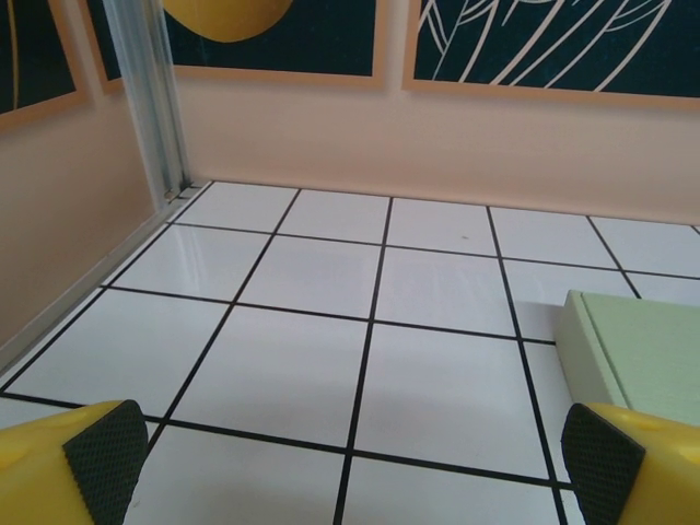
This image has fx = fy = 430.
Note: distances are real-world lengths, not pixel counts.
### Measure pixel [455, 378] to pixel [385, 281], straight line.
4.0 in

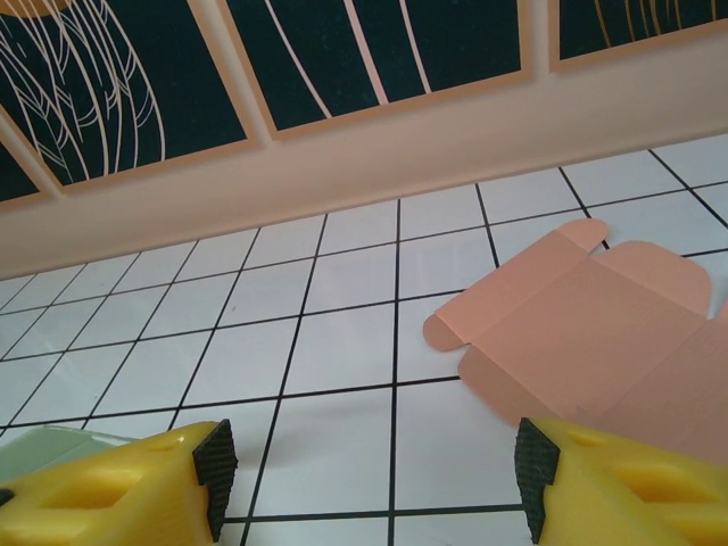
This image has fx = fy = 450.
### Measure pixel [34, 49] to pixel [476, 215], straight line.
22.5 in

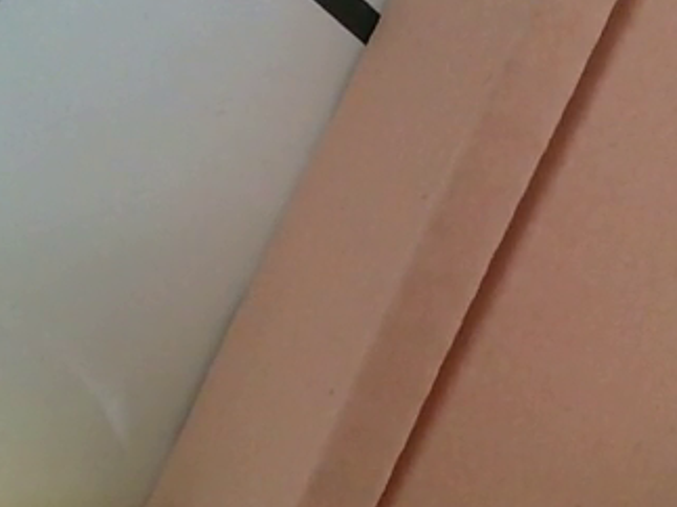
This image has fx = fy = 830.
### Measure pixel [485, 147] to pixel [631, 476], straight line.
1.4 in

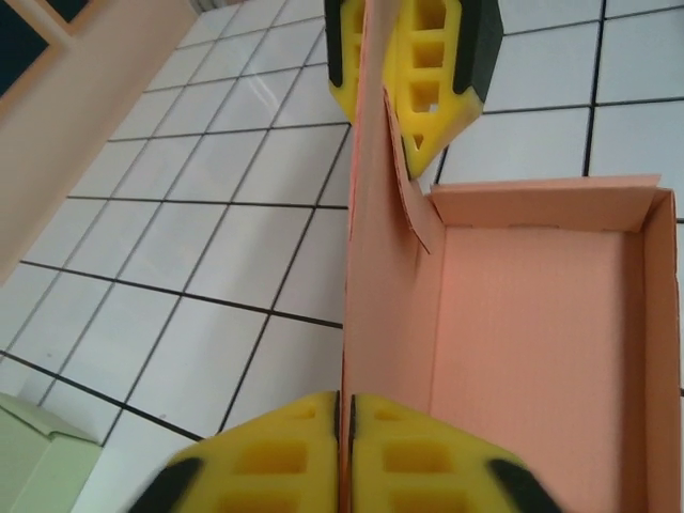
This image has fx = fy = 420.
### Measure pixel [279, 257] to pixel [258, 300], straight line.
1.6 in

